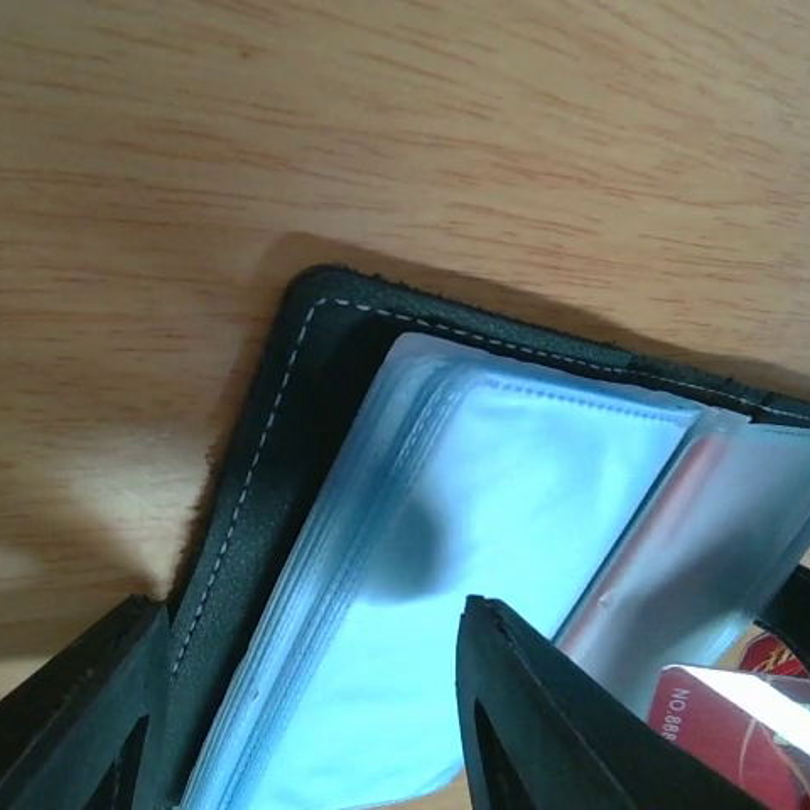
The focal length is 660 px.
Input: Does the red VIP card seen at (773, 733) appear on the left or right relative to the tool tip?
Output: right
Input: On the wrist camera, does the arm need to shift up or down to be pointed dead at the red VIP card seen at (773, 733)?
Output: down
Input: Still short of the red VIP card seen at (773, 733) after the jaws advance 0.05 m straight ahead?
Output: Nope.
